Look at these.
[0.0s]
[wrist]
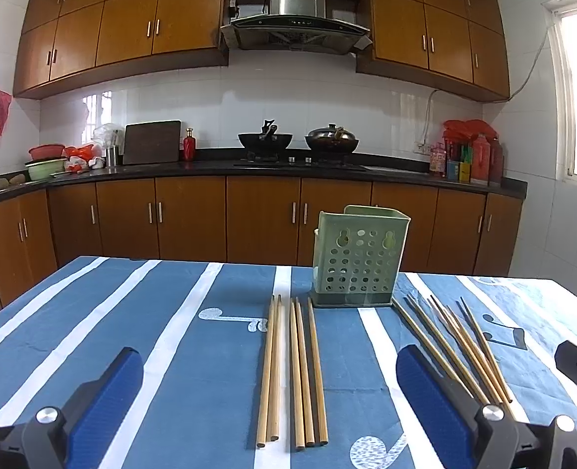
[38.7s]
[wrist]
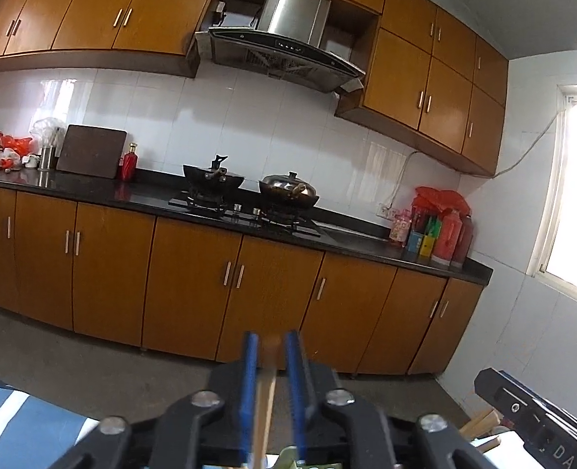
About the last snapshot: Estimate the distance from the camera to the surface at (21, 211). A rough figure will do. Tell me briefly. Estimated at 99 centimetres.
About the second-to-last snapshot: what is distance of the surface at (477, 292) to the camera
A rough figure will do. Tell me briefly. Its depth is about 51 centimetres.
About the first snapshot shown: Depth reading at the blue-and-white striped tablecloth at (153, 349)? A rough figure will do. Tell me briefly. Looks like 31 centimetres.
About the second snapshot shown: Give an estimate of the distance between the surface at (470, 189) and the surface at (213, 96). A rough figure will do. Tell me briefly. That's roughly 183 centimetres.
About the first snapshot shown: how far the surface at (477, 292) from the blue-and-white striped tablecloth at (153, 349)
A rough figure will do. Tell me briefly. 56 centimetres
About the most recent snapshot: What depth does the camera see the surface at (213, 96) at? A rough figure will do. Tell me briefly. The camera is 160 centimetres from the surface at (213, 96).
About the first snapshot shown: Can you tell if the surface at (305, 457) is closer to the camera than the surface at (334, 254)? yes
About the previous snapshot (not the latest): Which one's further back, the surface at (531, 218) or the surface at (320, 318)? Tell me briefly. The surface at (531, 218) is further.
